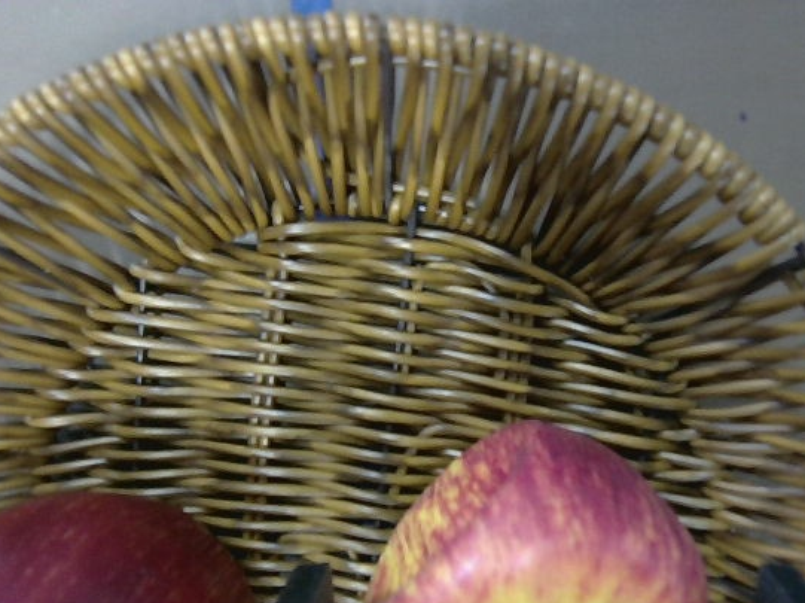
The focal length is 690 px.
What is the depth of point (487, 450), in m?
0.14
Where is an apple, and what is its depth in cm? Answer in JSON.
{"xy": [539, 581], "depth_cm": 11.6}
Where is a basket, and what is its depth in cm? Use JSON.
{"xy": [305, 252], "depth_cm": 16.3}
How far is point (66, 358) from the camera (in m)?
0.16
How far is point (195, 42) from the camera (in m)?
0.12
